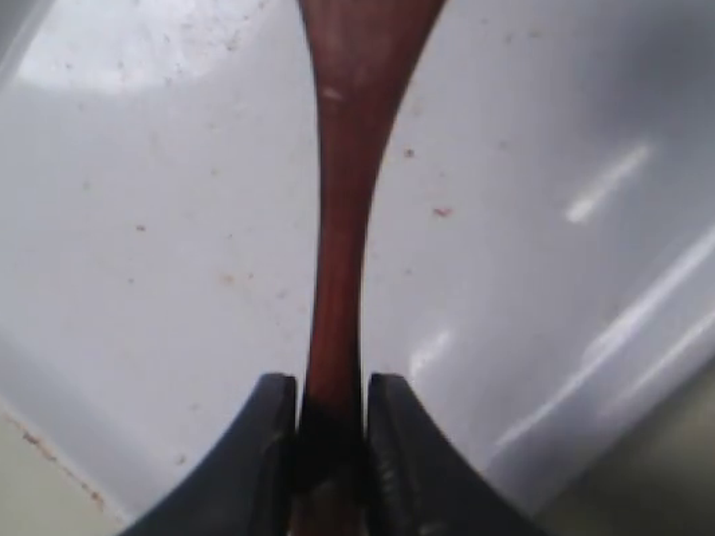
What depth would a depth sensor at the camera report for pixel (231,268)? 0.182 m
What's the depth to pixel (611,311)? 0.160 m
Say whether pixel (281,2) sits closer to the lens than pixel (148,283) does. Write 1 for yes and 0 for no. 1
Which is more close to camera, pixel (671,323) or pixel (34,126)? pixel (671,323)
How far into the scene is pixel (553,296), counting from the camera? 0.163 m
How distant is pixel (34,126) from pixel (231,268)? 0.071 m
